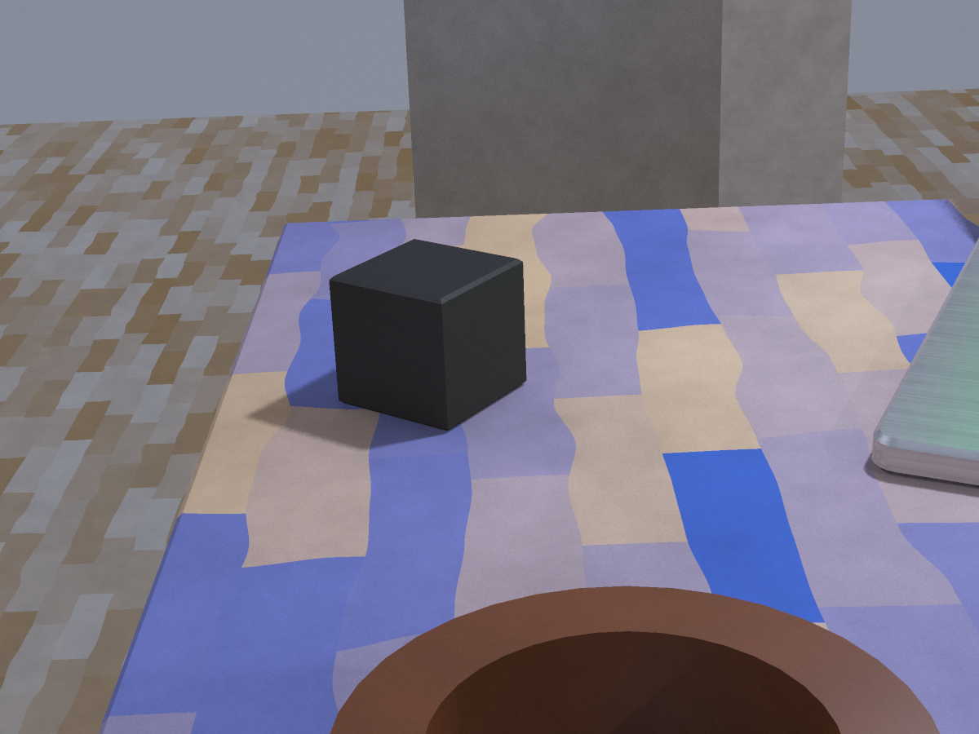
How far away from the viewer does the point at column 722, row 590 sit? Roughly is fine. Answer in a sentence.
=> It's roughly 0.4 metres from the lens.
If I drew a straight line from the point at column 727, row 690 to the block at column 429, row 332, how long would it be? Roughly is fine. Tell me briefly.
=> Straight line: 0.2 metres.
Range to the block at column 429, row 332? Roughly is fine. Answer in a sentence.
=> That's 0.5 metres.
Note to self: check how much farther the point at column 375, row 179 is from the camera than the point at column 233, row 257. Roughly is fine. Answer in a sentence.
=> It's 0.5 metres farther away.
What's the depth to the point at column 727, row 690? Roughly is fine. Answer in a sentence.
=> It's about 0.3 metres away.
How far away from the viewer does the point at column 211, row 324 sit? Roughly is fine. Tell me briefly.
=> Roughly 3.2 metres.
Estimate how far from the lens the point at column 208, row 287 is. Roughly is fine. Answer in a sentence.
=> I'd say 3.4 metres.
